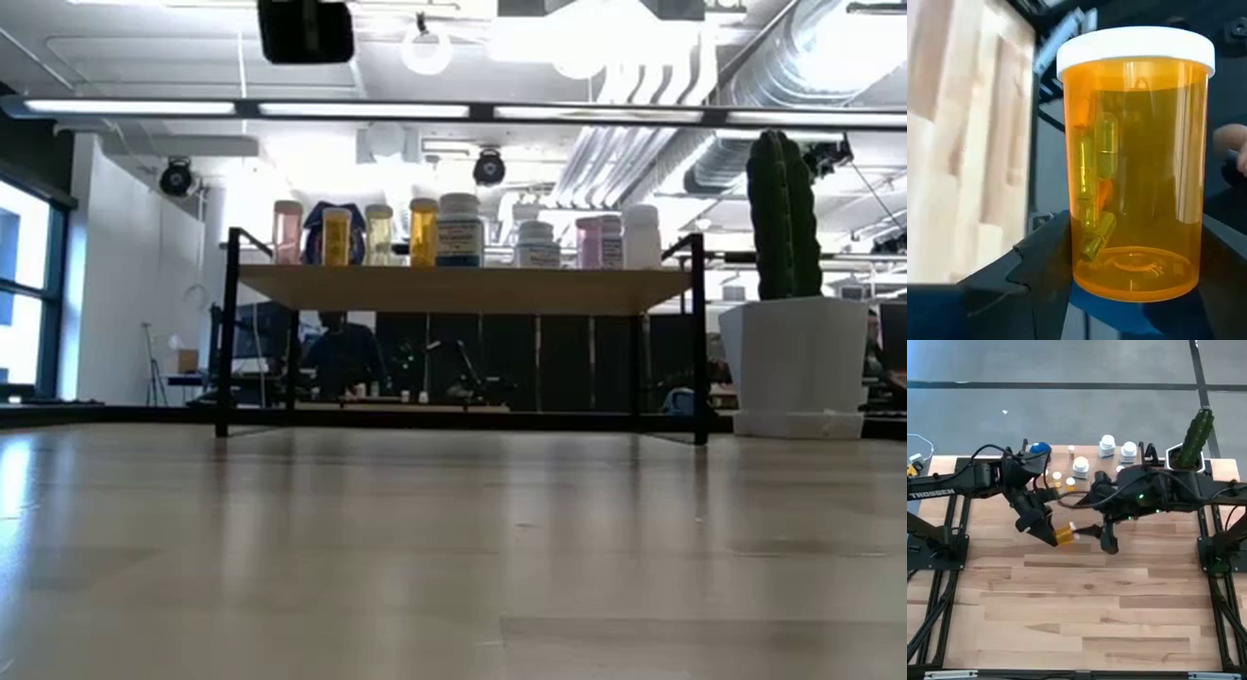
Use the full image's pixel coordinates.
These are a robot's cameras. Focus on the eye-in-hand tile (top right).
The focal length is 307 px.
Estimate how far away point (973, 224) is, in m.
0.425
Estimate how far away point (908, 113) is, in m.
0.373
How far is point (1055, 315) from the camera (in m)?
0.078
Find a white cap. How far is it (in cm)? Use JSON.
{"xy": [1136, 45], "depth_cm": 7.7}
